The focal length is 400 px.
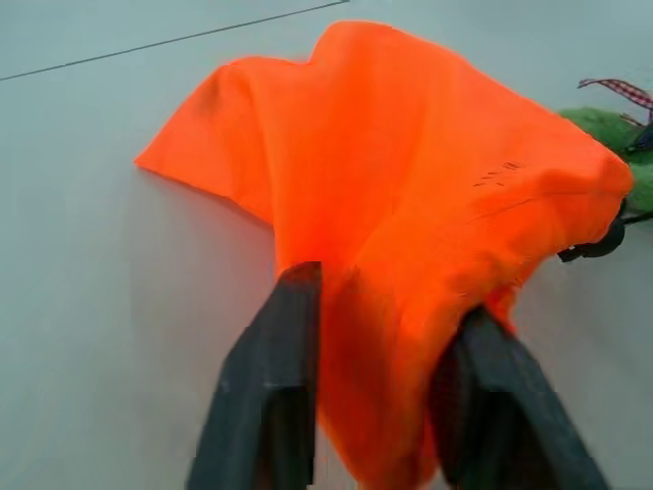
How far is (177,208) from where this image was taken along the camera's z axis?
15.9cm

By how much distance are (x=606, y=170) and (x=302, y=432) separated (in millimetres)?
81

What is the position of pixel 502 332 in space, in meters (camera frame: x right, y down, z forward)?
(0.029, 0.014, 0.065)

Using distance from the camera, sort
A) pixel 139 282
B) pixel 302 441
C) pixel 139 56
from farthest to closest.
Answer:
pixel 139 56
pixel 139 282
pixel 302 441

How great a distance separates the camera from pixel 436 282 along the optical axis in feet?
0.231

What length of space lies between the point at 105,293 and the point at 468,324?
0.118m

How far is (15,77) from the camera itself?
0.209 meters

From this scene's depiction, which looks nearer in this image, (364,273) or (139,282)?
(364,273)

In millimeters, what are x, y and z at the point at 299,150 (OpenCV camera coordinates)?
(-8, -30, 127)

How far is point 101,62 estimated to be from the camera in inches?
8.78

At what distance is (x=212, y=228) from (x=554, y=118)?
11.8 cm

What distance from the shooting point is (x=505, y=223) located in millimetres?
77

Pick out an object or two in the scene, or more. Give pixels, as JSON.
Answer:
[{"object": "orange pouch", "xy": [409, 204]}]

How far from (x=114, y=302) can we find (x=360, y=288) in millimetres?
91

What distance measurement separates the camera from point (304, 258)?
10.7 cm

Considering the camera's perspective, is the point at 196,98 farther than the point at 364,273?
Yes

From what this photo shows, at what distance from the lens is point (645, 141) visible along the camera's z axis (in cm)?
17.6

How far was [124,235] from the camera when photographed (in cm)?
14.9
